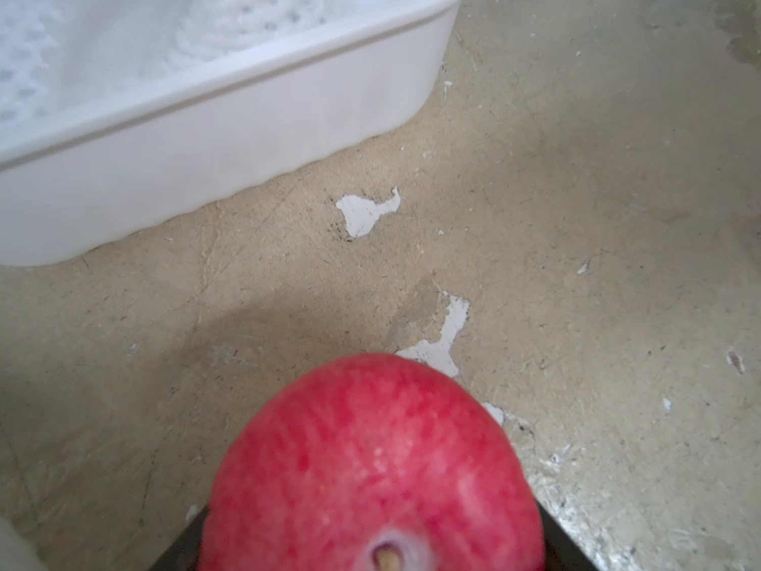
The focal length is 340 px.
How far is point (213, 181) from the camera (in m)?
0.136
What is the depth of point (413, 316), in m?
0.143
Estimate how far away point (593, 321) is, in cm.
14.5
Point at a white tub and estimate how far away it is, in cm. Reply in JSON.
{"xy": [41, 190], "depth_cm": 10.2}
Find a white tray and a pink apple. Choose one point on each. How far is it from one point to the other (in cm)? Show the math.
White tray: pixel (71, 131), depth: about 9.0 cm
Pink apple: pixel (373, 503), depth: about 5.9 cm
Gap across the image: about 11.0 cm
Depth gap = 9.0 - 5.9 = 3.1 cm
Distance = sqrt(gap across the image^2 + depth gap^2) = sqrt(11.0^2 + 3.1^2) = 11.4 cm
